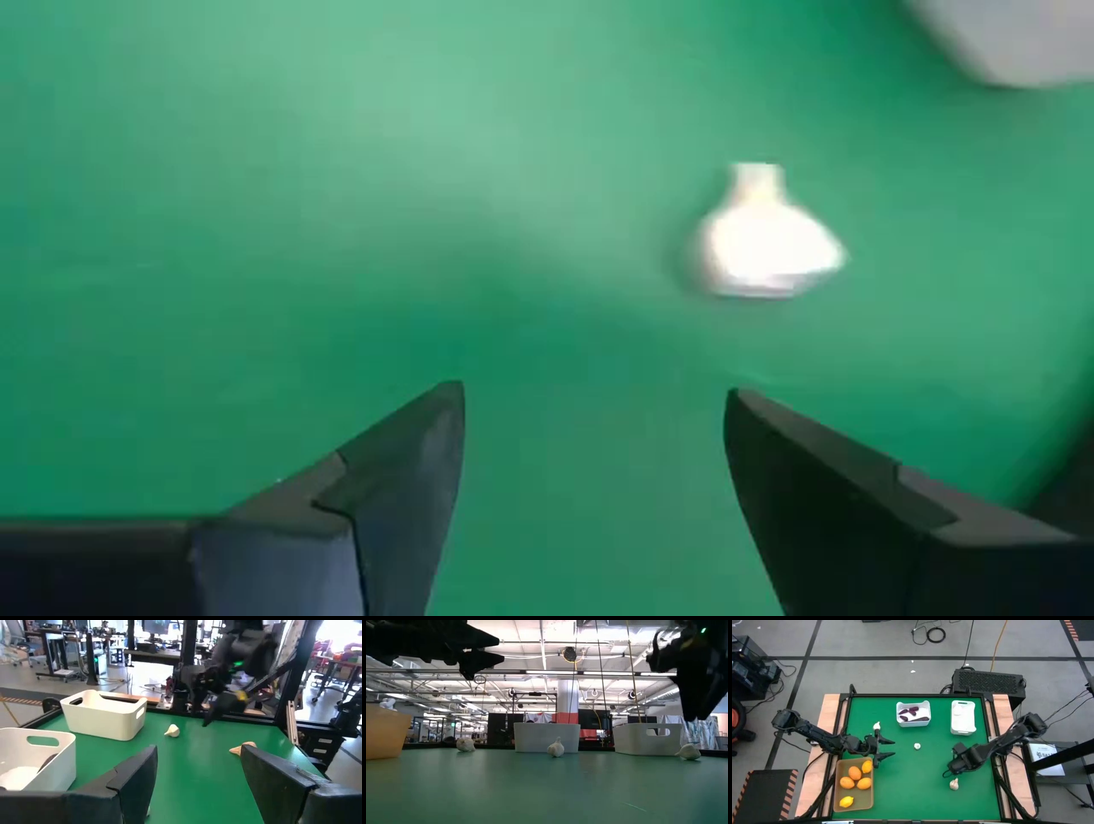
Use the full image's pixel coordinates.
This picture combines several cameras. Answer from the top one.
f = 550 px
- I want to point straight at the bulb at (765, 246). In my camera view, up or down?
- Go up.
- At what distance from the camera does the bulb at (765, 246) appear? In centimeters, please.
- Somewhere near 15.7 cm.
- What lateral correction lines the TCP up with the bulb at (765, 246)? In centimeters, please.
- 5.1 cm right.
